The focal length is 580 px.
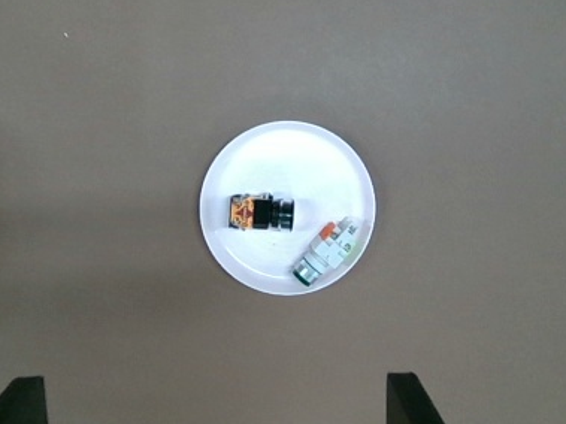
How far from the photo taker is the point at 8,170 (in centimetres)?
60.4

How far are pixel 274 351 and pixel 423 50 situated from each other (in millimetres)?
363

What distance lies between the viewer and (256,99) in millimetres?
607

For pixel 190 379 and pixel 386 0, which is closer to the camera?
pixel 386 0

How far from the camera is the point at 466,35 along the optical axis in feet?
1.993

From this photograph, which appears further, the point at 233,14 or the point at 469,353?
the point at 469,353

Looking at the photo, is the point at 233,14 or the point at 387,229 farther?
the point at 387,229

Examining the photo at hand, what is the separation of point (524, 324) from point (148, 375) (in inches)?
16.44

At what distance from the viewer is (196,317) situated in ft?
2.086

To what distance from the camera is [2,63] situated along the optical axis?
587 millimetres

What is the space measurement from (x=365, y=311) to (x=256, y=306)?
0.119 metres

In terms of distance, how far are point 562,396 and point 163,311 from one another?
0.452 meters

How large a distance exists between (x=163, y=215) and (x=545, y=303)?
428 millimetres

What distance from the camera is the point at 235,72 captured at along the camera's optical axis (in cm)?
60.2

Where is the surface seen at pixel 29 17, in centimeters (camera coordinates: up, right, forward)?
(20.5, -26.8, 58.2)

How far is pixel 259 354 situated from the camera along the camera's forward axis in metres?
0.645

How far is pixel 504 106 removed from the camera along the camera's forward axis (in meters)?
0.620

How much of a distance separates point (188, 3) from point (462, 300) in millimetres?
434

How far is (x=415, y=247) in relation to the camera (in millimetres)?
637

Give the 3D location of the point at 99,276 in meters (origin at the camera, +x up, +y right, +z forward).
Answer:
(-0.070, -0.200, 0.624)

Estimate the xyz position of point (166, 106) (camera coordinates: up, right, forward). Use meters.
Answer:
(0.112, -0.124, 0.603)
